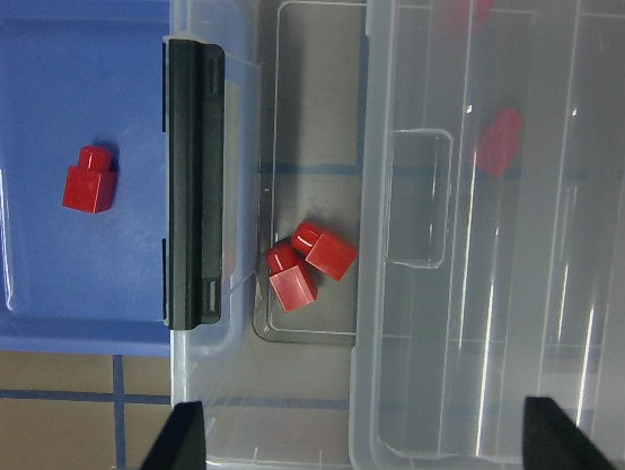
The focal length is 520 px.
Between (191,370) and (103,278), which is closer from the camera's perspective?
(191,370)

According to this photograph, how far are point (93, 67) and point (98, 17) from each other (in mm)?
43

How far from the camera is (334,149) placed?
1.563 feet

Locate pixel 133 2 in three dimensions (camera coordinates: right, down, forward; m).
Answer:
(-0.150, -0.195, 0.438)

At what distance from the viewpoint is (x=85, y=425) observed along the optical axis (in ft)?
1.773

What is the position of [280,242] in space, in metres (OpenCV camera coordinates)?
(-0.030, 0.007, 0.491)

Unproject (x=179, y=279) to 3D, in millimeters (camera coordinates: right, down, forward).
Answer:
(-82, 27, 325)

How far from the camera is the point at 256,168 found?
0.478 metres

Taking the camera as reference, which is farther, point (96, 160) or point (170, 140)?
point (96, 160)

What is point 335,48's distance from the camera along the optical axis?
0.460 metres

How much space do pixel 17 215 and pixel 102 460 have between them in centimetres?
26.3

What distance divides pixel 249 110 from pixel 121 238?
0.176 metres

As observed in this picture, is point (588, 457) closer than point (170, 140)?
Yes

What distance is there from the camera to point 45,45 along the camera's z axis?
1.544ft

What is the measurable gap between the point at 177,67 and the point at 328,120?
0.631 feet

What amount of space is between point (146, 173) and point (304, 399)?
0.266 metres

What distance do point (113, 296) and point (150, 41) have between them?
0.242 metres

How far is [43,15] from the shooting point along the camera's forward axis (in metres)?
0.459

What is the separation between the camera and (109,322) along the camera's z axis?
1.693ft

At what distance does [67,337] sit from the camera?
50.3 centimetres

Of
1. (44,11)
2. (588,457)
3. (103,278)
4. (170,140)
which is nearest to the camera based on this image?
(588,457)

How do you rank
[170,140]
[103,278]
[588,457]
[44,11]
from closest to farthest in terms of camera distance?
[588,457] → [170,140] → [44,11] → [103,278]

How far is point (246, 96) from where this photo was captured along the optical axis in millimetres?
442
